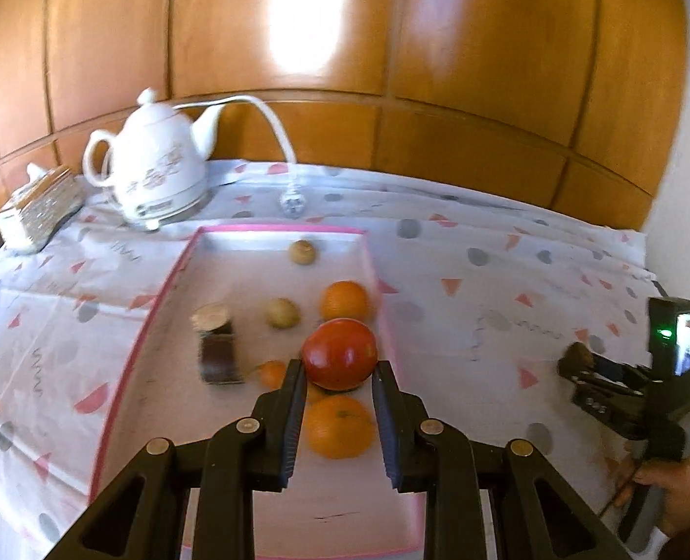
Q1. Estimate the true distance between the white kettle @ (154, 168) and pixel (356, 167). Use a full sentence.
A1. Measured in 3D, the distance from the white kettle @ (154, 168) to pixel (356, 167) is 33.1 cm.

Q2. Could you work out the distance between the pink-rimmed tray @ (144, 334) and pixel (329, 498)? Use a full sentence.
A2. The vector from the pink-rimmed tray @ (144, 334) to pixel (329, 498) has a length of 17.8 cm.

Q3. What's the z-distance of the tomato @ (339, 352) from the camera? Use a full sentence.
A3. In camera coordinates, the tomato @ (339, 352) has a depth of 10.9 cm.

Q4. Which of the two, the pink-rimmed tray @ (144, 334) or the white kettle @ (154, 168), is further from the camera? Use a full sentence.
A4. Ranking the pink-rimmed tray @ (144, 334) and the white kettle @ (154, 168) by depth, the farther comes out as the white kettle.

